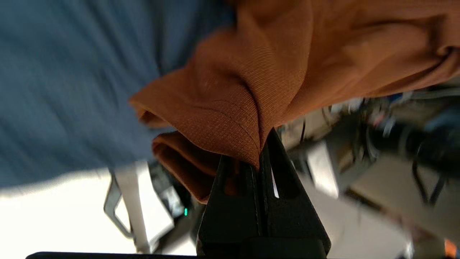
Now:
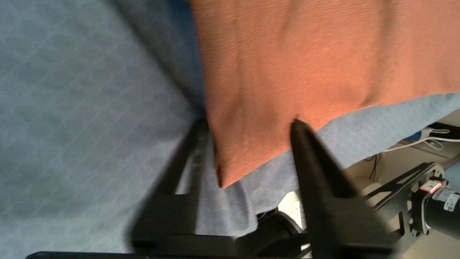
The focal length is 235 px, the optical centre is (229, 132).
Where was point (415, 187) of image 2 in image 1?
[363, 120]
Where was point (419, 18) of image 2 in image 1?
out of view
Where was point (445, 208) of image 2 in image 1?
[383, 135]
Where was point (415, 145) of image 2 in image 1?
[397, 105]
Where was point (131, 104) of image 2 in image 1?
out of view
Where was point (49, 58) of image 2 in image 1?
out of view
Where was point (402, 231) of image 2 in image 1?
[354, 160]
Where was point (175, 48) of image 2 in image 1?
out of view
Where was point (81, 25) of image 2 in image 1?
out of view
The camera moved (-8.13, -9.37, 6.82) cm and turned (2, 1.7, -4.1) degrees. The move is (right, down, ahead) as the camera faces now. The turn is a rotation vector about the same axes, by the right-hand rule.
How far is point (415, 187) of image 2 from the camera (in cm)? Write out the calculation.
Match in image 1: (363, 120)
Lens distortion: small
Corrected for the turn = (363, 120) rotated by (-2, -1.7, 4.1) degrees = (354, 138)
Shift in x = 354 − 415 = -61 px
Pixels from centre = 354 − 229 = 125 px
Depth = (focal length × move right − pixels from centre × move ahead) ÷ shift = (235 × (-8.13) − 125 × 6.82) ÷ (-61) = (-1910.55 − 852.5) ÷ (-61) = -2763.05 ÷ (-61) = 45.3 cm
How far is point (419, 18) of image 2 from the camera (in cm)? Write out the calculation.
Match in image 1: out of view, so can't triangulate
Estimated depth ≈ 18.1 cm
